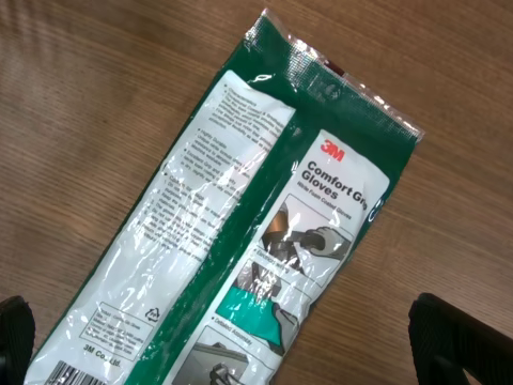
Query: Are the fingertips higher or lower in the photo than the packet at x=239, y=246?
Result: lower
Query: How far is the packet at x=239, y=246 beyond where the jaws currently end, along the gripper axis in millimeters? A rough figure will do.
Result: 107
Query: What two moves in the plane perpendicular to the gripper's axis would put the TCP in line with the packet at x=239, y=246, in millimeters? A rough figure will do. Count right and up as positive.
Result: +7, -52
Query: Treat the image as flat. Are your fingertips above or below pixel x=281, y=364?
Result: above
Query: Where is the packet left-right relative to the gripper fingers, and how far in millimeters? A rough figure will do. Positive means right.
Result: +7
